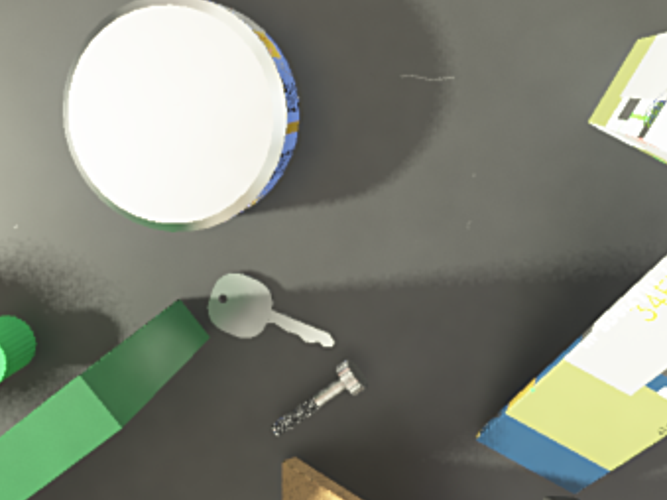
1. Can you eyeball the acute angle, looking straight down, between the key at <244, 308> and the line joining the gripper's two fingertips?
19 deg
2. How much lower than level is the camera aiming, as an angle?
77 deg
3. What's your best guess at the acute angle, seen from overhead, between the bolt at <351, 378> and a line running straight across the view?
38 deg
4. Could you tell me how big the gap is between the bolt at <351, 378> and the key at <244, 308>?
8 mm
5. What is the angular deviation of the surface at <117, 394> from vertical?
0 deg
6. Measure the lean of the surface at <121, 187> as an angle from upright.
90 deg
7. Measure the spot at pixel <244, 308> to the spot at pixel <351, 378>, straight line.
53 mm
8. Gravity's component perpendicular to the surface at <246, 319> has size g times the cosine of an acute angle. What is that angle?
0 deg
